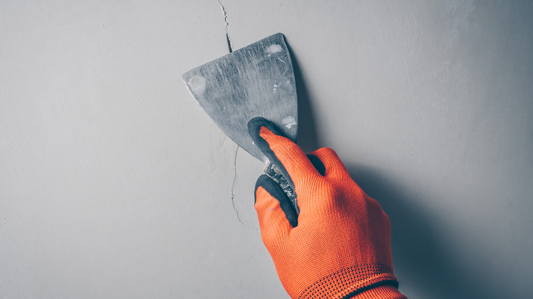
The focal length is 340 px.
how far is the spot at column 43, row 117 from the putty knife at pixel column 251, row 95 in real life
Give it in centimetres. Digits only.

18.8

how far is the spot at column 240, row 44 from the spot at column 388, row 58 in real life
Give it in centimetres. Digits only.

14.7

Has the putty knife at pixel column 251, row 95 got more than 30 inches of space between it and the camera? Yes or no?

no

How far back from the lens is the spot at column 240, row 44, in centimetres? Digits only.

32.0

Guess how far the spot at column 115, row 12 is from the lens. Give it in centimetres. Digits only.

30.2

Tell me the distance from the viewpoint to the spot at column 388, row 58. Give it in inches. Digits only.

13.4

